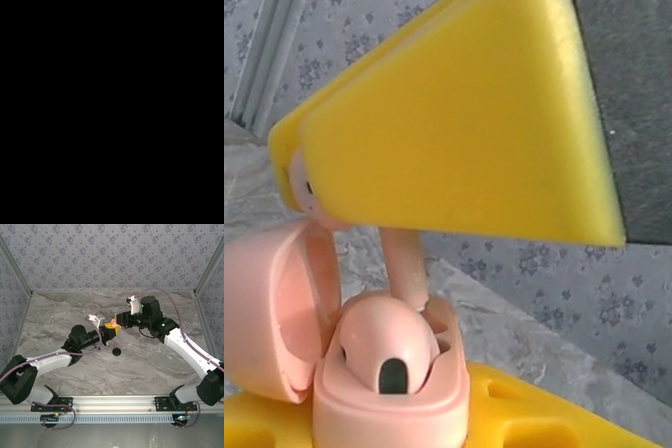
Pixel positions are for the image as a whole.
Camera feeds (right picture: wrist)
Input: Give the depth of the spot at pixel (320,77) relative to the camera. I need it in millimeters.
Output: around 745 mm
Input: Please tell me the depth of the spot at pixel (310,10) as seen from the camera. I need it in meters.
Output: around 0.720 m
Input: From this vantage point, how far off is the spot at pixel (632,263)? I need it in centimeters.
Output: around 67.2 cm
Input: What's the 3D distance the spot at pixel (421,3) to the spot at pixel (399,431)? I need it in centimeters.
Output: around 68.2 cm
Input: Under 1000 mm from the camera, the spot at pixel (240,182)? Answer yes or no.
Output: yes
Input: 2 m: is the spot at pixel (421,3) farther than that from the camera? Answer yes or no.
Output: no
